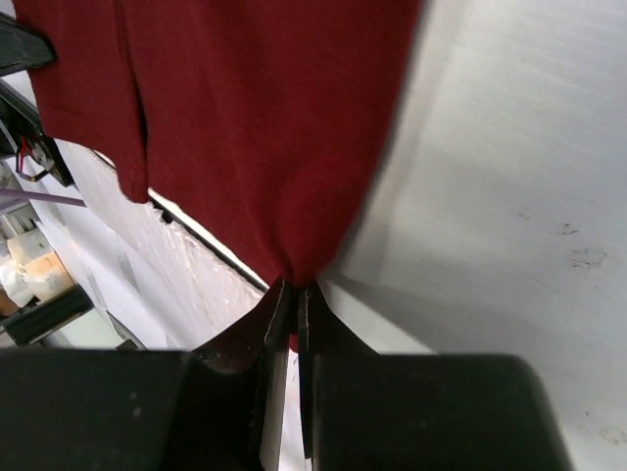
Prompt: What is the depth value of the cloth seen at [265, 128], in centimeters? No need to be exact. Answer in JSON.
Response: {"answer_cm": 12}

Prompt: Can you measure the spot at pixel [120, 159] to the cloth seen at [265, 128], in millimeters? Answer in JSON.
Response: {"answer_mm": 138}

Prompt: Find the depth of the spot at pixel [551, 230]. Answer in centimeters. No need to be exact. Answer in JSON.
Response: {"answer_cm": 8}

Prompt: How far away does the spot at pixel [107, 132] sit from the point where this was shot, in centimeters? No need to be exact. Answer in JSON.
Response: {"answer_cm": 21}

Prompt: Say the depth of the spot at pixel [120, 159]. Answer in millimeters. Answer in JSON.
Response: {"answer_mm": 216}

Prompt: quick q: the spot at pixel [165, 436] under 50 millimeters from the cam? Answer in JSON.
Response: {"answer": true}

